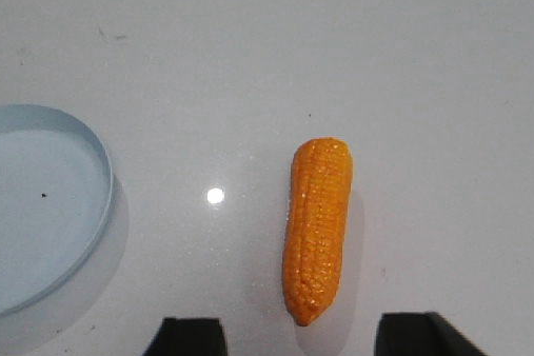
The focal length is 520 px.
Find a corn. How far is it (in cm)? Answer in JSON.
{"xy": [322, 161], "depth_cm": 35.5}
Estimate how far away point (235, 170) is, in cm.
40.9
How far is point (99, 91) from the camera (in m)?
0.454
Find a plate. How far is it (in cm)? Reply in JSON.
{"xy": [35, 177], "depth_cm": 41.1}
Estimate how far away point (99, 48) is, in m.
0.480
